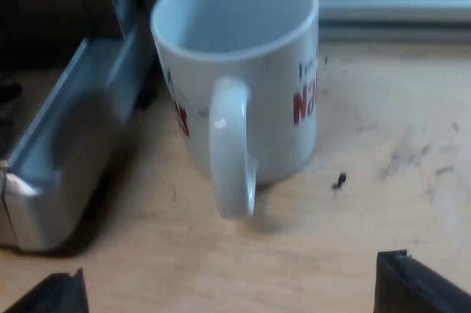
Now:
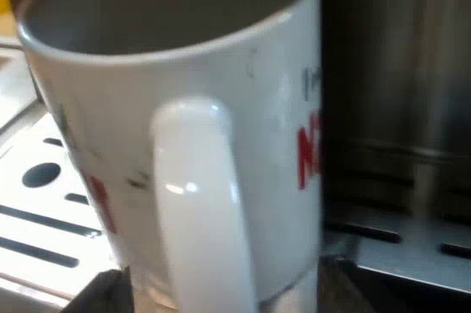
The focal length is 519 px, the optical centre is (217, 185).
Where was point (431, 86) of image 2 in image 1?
out of view
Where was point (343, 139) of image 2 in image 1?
out of view
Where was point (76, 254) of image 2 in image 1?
out of view
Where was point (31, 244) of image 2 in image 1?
out of view
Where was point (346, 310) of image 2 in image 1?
on the gripper
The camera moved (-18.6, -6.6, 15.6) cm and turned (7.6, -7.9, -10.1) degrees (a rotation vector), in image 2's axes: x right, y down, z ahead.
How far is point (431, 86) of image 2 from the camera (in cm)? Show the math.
Match in image 1: out of view, so can't triangulate
Estimated depth ≈ 20.2 cm
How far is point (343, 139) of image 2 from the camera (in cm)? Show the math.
Match in image 1: out of view, so can't triangulate
Estimated depth ≈ 23.8 cm
